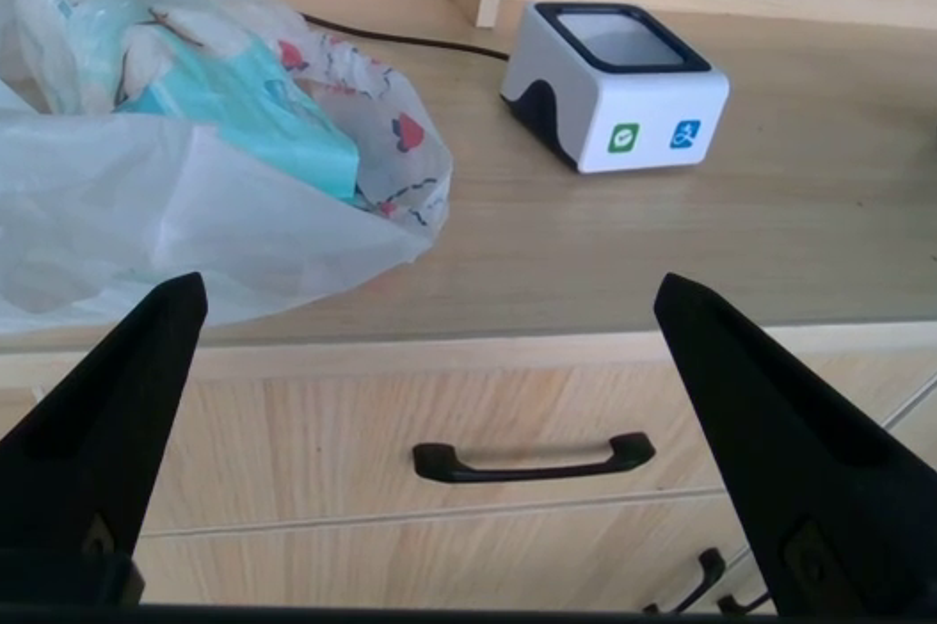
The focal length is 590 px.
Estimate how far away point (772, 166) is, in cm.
40.5
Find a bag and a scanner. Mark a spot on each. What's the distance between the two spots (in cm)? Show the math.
Bag: pixel (89, 198), depth ≈ 15.7 cm
Scanner: pixel (617, 91), depth ≈ 31.8 cm
Difference in the image plane ≈ 22.1 cm
Depth difference = 31.8 − 15.7 = 16.1 cm
Total distance = √(difference in the image plane² + depth difference²) = √(22.1² + 16.1²) = 27.3 cm
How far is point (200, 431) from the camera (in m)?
0.26
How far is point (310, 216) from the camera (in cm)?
18.5
